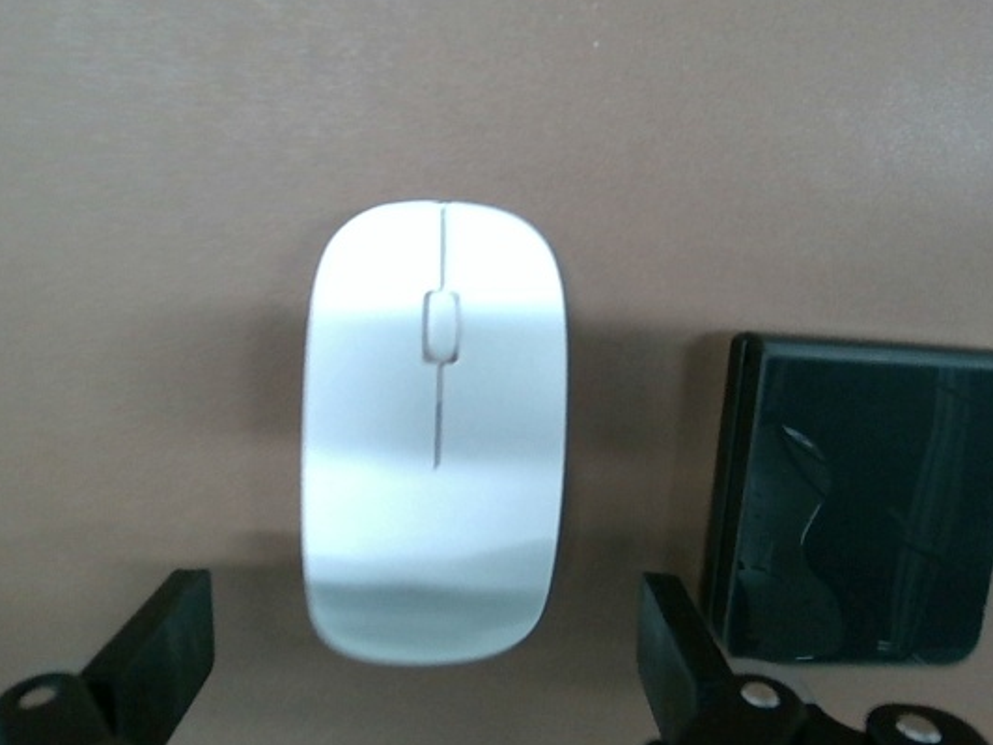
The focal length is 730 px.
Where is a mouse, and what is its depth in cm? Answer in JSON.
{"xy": [435, 335], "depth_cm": 16.1}
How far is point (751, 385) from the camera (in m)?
0.173
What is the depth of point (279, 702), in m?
0.187
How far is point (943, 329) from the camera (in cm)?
19.0
